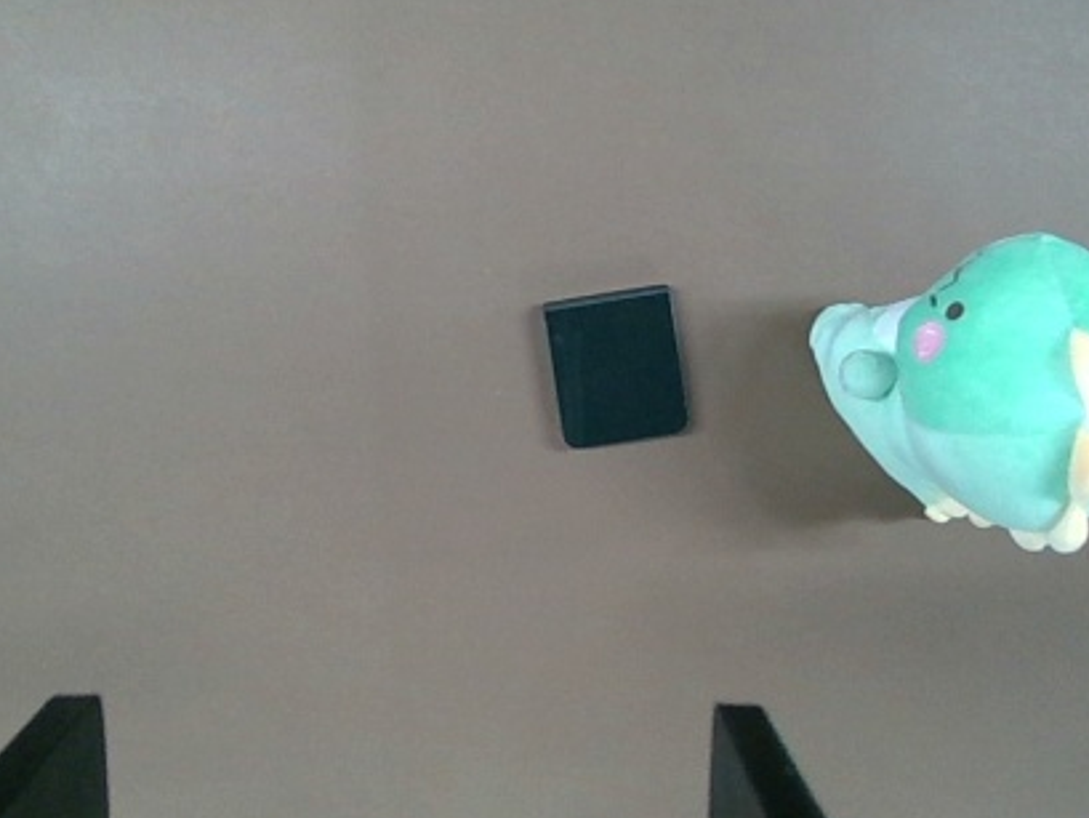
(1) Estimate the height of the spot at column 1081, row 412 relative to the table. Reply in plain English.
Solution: The spot at column 1081, row 412 is 19 cm above the table.
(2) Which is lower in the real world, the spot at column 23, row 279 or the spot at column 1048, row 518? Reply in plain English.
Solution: Of the spot at column 23, row 279 and the spot at column 1048, row 518, the spot at column 23, row 279 is lower.
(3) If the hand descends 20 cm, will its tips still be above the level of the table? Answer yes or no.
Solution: Yes
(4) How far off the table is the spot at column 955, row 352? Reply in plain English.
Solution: The spot at column 955, row 352 is 16 cm above the table.
